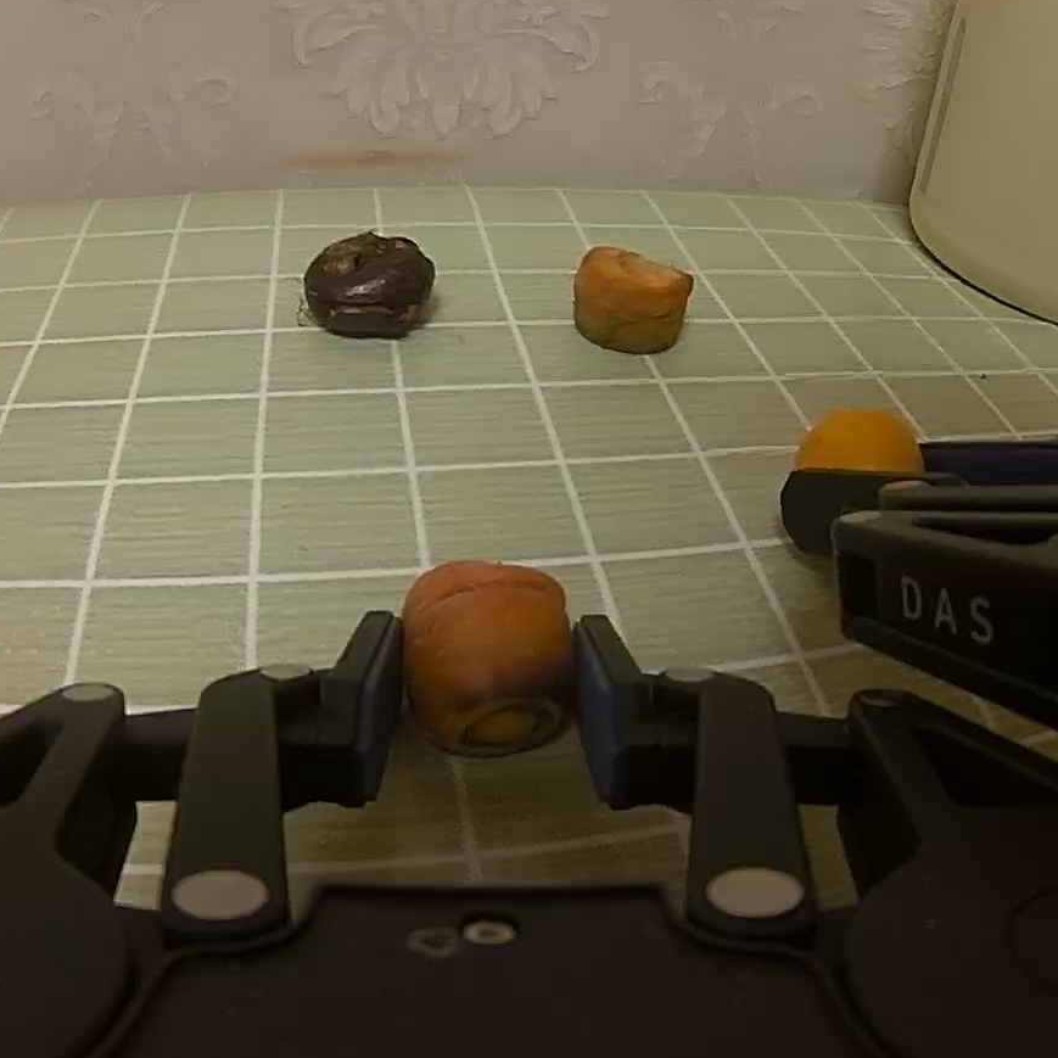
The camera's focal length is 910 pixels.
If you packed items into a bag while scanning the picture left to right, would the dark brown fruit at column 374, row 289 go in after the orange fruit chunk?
no
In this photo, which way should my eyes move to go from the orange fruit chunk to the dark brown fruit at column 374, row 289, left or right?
left
